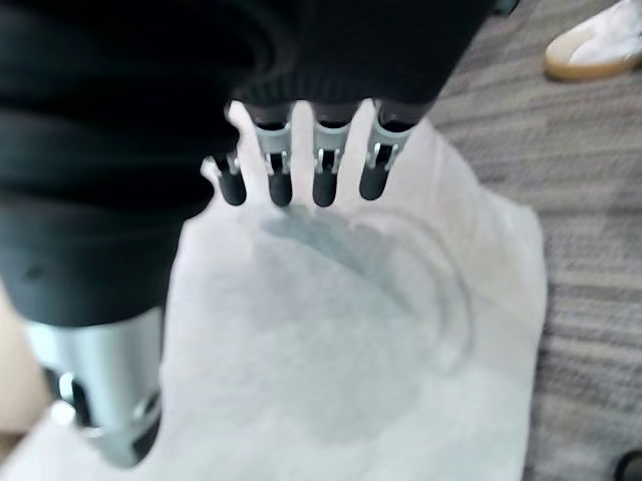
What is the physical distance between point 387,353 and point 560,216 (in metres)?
0.362

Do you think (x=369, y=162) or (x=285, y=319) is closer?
(x=369, y=162)

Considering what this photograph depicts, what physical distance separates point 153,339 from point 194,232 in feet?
0.398

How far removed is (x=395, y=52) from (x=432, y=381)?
0.204 meters

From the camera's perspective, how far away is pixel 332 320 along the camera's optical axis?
7.53 inches

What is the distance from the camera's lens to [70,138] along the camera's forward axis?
0.143 feet

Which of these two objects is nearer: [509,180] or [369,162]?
[369,162]

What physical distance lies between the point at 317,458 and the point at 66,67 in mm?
191

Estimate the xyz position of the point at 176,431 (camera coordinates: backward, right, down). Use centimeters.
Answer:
(-15.6, -6.4, 8.6)

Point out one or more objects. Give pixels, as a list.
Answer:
- grey cushion [351, 351]

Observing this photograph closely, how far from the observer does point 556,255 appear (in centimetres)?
39.3

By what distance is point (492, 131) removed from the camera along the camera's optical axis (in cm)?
50.8

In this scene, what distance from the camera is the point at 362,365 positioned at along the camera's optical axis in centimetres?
19.2

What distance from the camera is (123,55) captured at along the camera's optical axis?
43 mm

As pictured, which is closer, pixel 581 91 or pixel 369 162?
pixel 369 162

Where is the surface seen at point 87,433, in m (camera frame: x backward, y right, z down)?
(-0.066, -0.046, 0.037)

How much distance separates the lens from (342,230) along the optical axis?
8.12 inches

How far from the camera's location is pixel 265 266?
0.608ft
